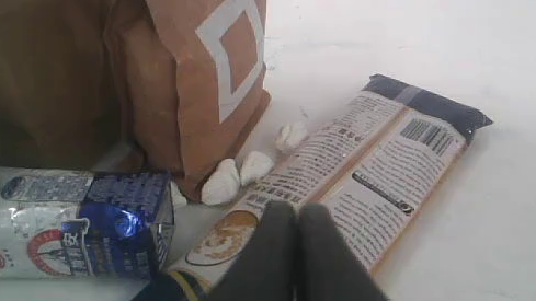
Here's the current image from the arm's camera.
1. Horizontally speaking, does the long dark-ended pasta packet at [387, 149] need to move left or right to be in the middle of the image?
Left.
2. which way to slide the upright brown-orange pouch at [195, 24] so it lines up with the gripper, left or right in the photo?
Right.
3. From the gripper's fingertips, is the small white-blue packet at [53, 227] at most 100 mm away in a straight line? (yes/no)
No.
4. Which way in the image, up or down, should the robot move the upright brown-orange pouch at [195, 24] to put it at the long dark-ended pasta packet at [387, 149]?
Down.
5. If the gripper were moved 100 mm forward, would its fingertips pass beyond the long dark-ended pasta packet at [387, 149]? (yes/no)
No.
